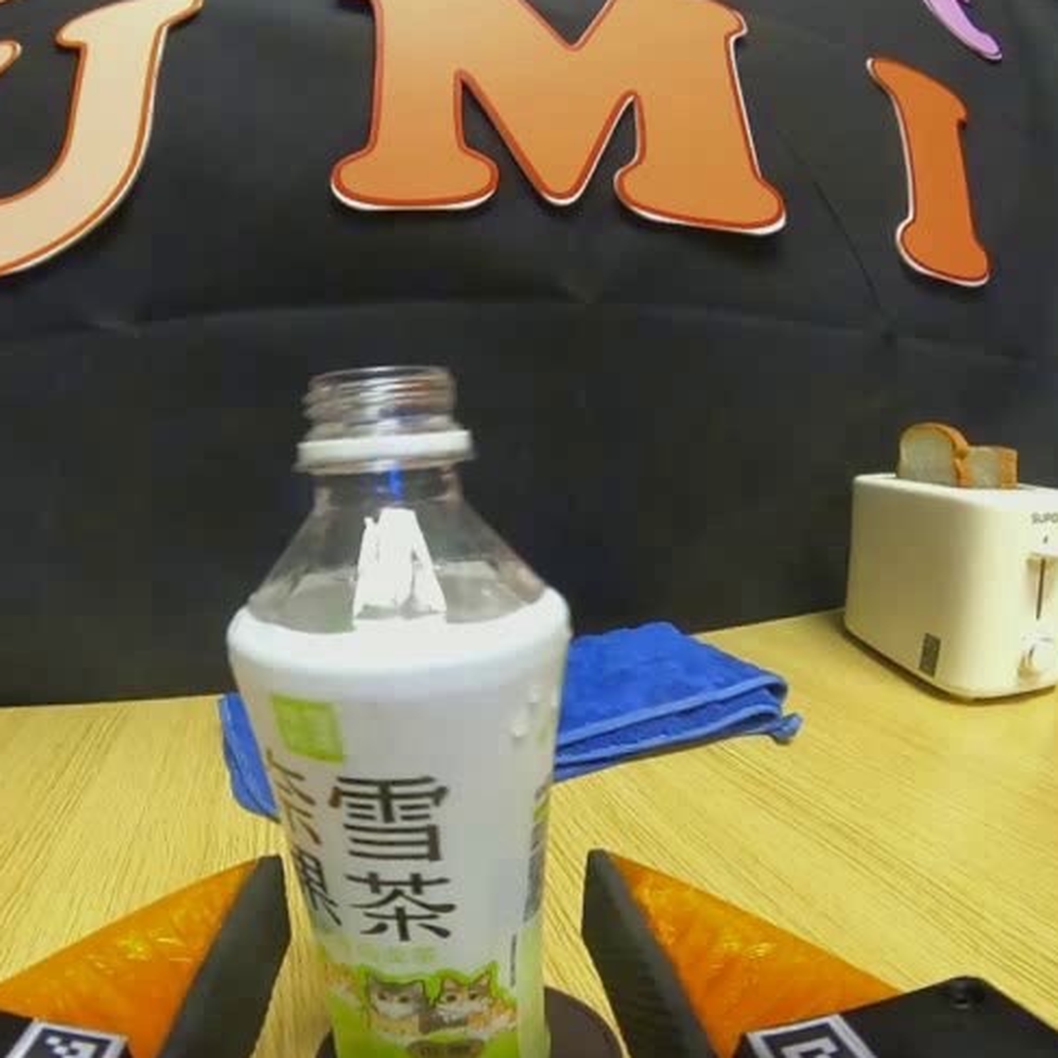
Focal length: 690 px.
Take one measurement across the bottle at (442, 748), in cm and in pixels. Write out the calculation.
Physical size ≈ 4.9 cm
Opposite edges: (257, 739), (552, 754)
Size in the image = √((552 - 257)² + (754 - 739)²) = 295 px
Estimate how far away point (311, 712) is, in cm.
10.0
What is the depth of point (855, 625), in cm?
51.6
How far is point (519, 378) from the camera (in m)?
0.493
